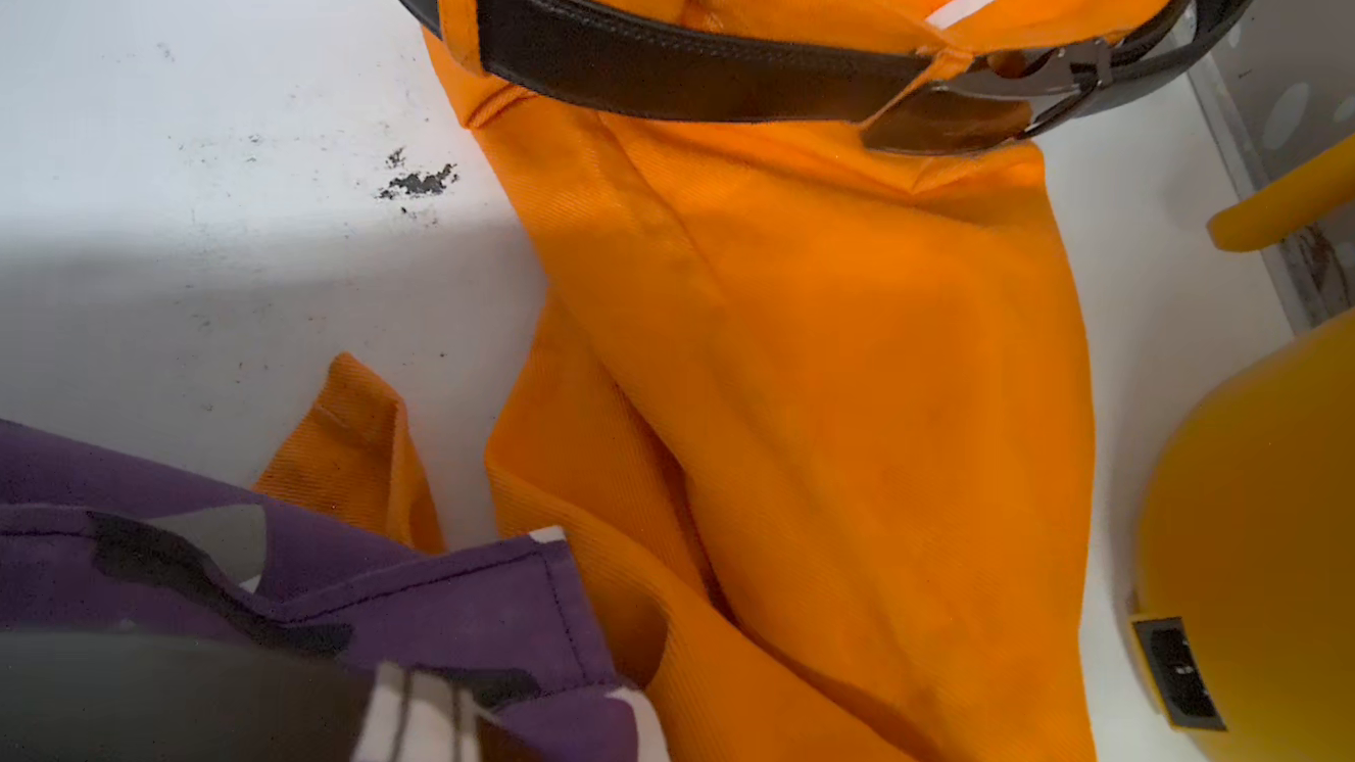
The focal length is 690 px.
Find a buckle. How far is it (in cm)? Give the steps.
Location: (977, 110)
Endpoints: (861, 138), (1111, 70)
Apparent size = sqrt((1111 - 861)**2 + (138 - 70)**2) = 259 px
Real size ~ 8.9 cm
Depth = focal length * real size / apparent size = 690 * 8.9 / 259 = 23.7 cm
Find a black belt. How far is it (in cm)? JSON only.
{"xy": [589, 55], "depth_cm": 19.2}
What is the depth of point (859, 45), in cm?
20.2
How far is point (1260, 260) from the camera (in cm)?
28.1
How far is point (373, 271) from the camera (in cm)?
24.9
